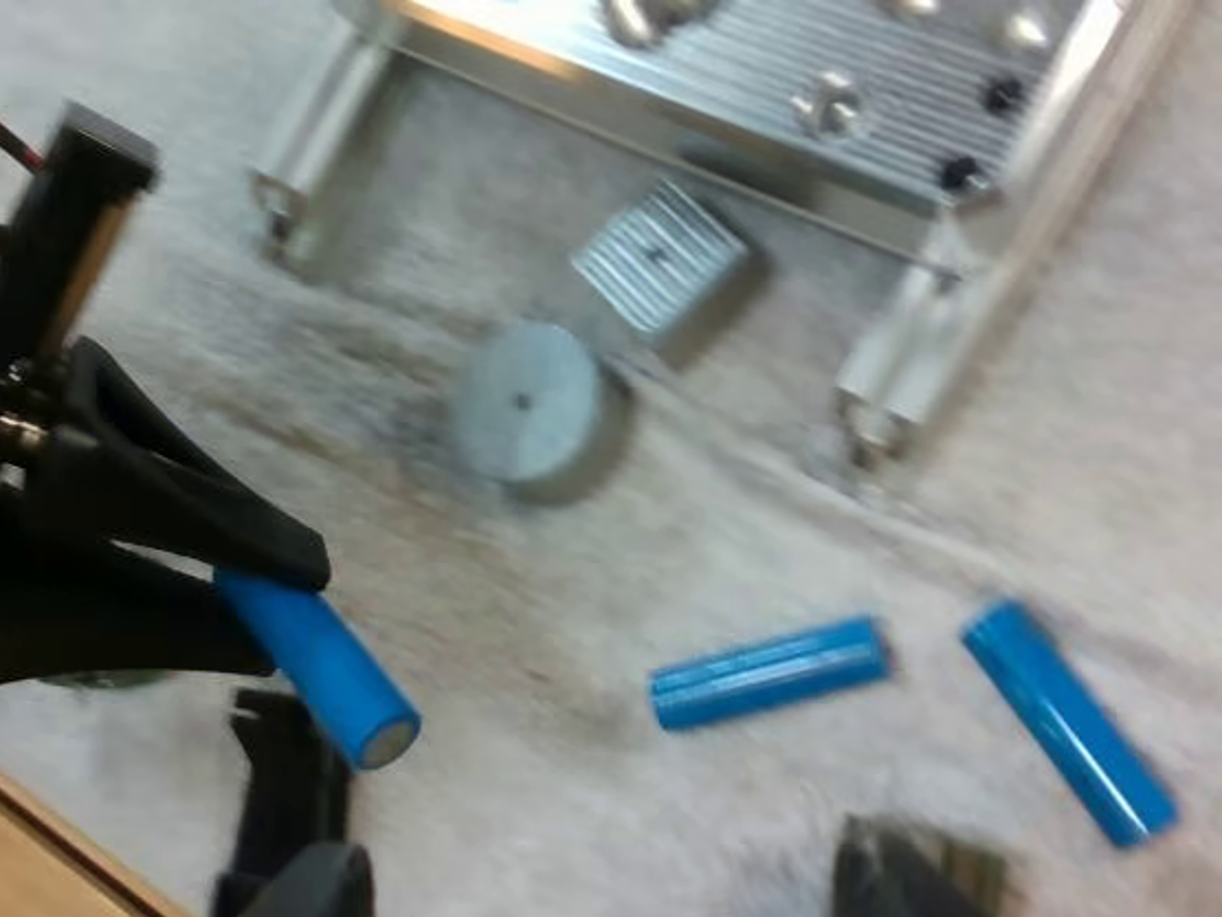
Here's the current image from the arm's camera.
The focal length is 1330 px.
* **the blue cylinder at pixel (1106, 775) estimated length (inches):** 2.6
